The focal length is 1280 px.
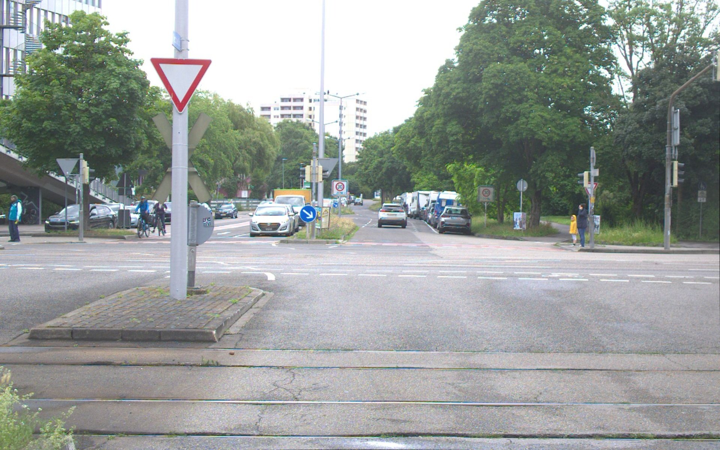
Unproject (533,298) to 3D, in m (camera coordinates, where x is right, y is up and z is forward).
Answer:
(2.52, -1.11, 18.43)

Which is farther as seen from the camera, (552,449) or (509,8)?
(509,8)

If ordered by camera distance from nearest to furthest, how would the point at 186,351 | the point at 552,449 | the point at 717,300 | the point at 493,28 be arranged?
the point at 552,449, the point at 186,351, the point at 717,300, the point at 493,28

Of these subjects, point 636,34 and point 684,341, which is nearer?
point 684,341

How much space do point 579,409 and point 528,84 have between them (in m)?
55.7

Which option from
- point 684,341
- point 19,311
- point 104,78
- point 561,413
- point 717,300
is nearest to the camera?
point 561,413

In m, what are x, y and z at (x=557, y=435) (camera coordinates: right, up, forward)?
(1.33, -1.43, 8.57)

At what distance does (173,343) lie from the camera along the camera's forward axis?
13662 mm

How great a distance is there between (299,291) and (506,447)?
37.9 ft

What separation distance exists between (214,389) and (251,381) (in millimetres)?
560

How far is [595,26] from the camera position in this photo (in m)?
66.5

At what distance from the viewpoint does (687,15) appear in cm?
6323

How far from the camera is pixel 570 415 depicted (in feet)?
31.1

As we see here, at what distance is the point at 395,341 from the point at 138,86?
3845 cm

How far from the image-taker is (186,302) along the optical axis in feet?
55.4

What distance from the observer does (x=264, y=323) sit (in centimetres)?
1529

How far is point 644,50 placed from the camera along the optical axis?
232 ft

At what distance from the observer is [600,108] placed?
6571 centimetres

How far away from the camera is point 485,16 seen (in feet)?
221

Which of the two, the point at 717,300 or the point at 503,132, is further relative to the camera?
the point at 503,132

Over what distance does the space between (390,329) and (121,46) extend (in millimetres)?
39695

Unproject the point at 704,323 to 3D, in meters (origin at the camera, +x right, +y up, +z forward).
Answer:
(4.30, -1.26, 15.94)

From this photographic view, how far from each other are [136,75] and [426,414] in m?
43.6
